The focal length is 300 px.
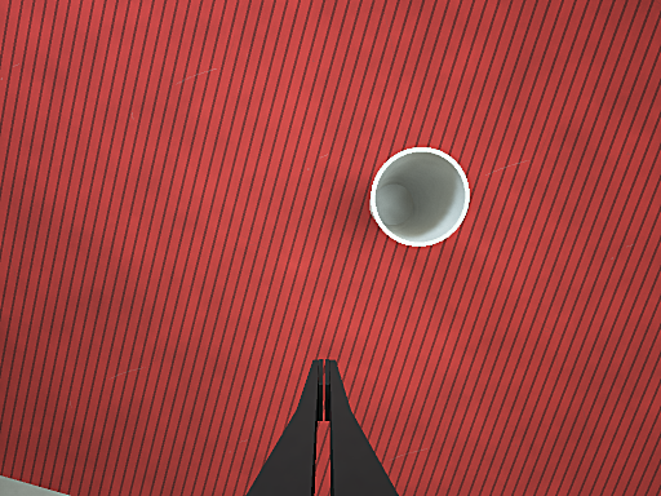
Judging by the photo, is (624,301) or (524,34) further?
(624,301)

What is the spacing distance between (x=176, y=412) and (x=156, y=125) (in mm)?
323

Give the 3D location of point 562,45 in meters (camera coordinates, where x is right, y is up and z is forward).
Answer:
(0.233, 0.203, 0.301)

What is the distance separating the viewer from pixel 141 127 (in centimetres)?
31.8

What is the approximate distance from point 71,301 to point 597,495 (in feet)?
2.110

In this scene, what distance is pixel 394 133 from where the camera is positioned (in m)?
0.313

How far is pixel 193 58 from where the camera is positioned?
310 millimetres

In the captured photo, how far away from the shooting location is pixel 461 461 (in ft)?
1.136

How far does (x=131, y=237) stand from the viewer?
0.330m

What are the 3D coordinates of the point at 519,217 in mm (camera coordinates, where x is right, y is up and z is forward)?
(201, 32, 318)

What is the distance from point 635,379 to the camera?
0.332 metres

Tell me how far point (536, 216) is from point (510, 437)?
251mm

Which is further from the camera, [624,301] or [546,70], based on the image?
[624,301]

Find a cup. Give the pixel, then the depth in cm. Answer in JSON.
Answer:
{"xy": [420, 196], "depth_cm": 29.4}

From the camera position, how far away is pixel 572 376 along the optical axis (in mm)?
333

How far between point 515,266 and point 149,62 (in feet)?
1.457

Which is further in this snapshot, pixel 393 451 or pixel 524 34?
pixel 393 451

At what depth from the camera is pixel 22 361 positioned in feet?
1.138
